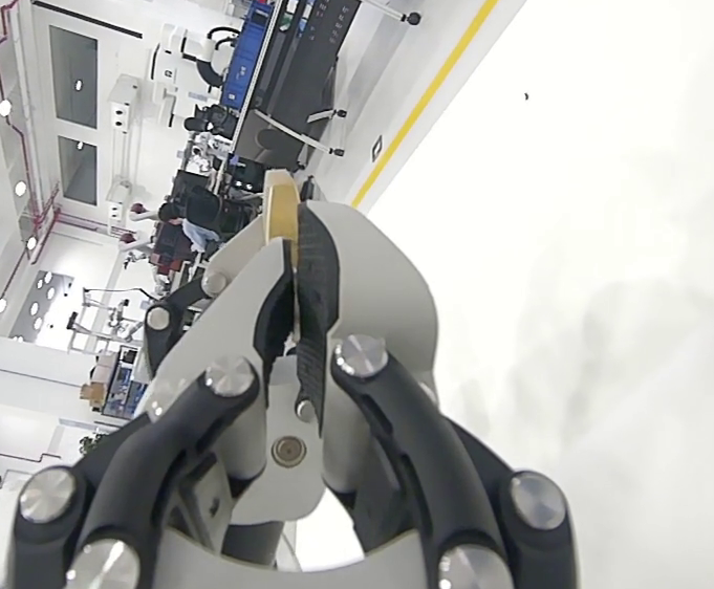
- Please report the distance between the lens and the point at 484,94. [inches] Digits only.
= 14.8
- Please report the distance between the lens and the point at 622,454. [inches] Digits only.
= 9.2
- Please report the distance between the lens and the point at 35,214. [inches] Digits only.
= 222.2
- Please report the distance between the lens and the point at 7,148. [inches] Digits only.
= 200.5
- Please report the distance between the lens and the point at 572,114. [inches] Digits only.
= 11.4
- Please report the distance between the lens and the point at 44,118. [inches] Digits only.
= 206.6
